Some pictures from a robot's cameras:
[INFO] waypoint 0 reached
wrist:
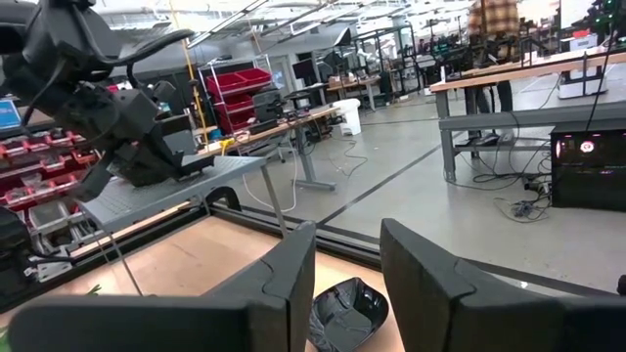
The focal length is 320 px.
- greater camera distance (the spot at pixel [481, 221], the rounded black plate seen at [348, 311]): the spot at pixel [481, 221]
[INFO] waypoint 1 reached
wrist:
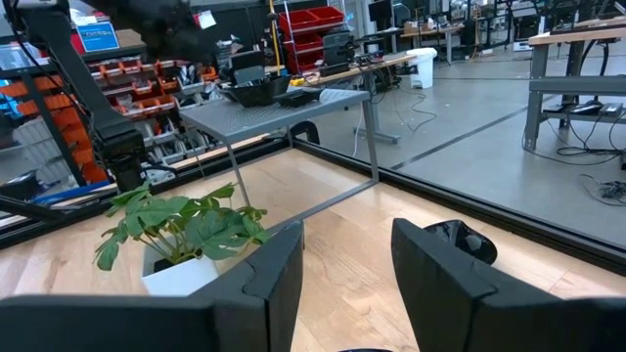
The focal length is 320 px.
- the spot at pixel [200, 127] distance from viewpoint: 1.6 feet
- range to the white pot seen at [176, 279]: 1.1 feet
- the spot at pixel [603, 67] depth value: 8.0 feet
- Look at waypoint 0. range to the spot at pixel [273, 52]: 16.1 feet
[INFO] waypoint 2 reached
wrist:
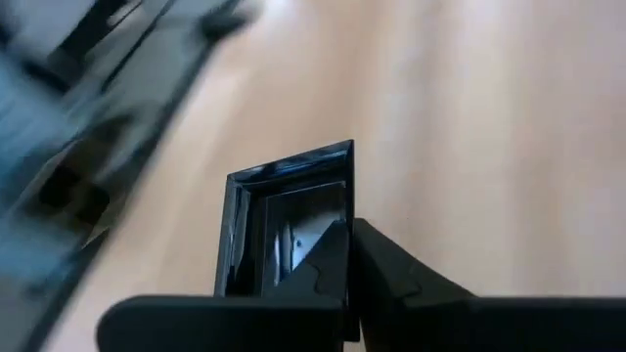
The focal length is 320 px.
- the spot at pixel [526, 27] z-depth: 0.6 feet
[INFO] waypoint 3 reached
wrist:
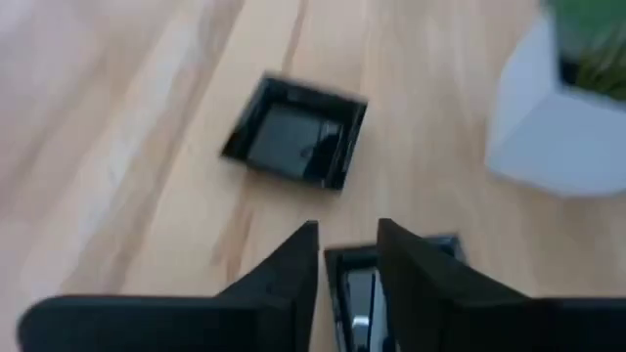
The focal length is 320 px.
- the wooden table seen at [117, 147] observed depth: 0.5 feet
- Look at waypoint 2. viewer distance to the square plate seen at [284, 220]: 0.4 feet
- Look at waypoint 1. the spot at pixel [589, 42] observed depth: 7.8 feet
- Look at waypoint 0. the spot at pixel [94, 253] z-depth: 2.2 feet
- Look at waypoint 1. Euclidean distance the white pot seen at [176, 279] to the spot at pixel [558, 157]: 9.0 feet
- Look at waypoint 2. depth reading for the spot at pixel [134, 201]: 0.7 feet
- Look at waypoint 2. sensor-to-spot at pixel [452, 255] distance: 0.5 feet
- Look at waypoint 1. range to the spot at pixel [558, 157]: 7.5 feet
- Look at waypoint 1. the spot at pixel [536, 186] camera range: 6.5 feet
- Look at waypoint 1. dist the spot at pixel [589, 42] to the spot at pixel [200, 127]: 10.2 feet
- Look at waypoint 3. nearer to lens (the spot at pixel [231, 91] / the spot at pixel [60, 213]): the spot at pixel [60, 213]
